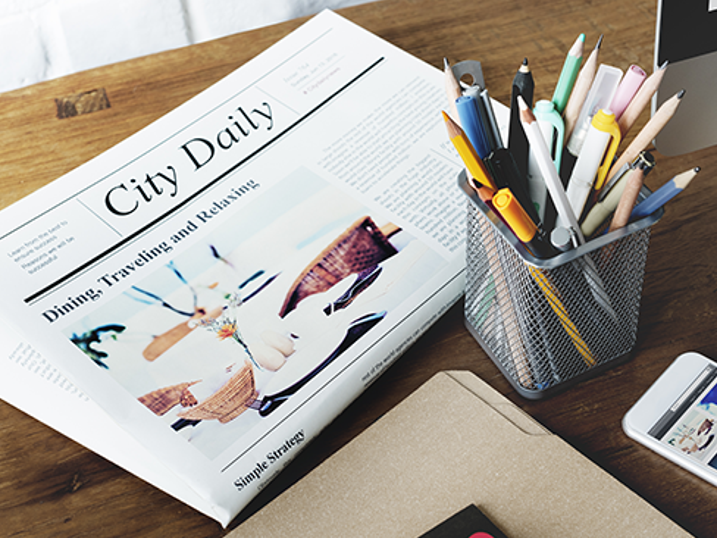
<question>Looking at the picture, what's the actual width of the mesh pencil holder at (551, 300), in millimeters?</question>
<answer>86 mm</answer>
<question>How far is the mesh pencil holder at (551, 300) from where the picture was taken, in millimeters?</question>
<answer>466 mm</answer>
